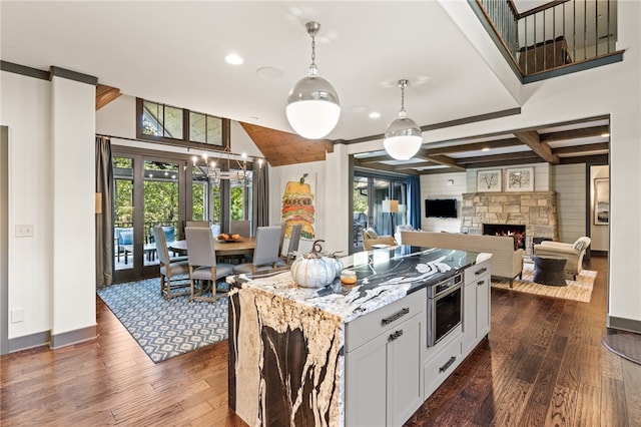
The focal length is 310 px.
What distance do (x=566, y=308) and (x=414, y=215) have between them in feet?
22.0

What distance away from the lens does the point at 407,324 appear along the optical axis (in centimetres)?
179

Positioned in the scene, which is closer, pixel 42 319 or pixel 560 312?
pixel 42 319

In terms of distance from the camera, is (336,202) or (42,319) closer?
(42,319)

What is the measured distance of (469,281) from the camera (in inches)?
101

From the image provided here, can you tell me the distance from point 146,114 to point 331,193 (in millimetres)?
3686

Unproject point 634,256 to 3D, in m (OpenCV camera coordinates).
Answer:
(3.31, 0.45, 3.25)

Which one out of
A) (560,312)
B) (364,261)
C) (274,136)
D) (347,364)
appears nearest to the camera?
(347,364)

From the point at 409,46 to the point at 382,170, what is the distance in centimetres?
672

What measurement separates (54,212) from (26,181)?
39cm

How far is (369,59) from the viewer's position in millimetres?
2646

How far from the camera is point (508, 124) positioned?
402 centimetres

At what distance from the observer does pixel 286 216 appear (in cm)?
746

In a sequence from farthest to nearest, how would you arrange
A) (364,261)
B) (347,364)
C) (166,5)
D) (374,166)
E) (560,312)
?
(374,166), (560,312), (364,261), (166,5), (347,364)

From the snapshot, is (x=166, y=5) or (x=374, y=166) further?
(x=374, y=166)

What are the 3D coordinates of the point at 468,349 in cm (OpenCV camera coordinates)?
(125, 114, 260)

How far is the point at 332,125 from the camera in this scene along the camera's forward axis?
211 centimetres

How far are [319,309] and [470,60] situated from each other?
8.20 ft

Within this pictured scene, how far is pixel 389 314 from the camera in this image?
1.64 meters

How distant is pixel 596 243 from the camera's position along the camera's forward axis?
800 cm

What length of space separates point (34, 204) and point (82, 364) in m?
1.52

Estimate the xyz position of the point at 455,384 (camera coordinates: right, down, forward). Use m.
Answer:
(1.02, 1.29, 2.34)

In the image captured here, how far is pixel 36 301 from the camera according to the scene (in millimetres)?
2893
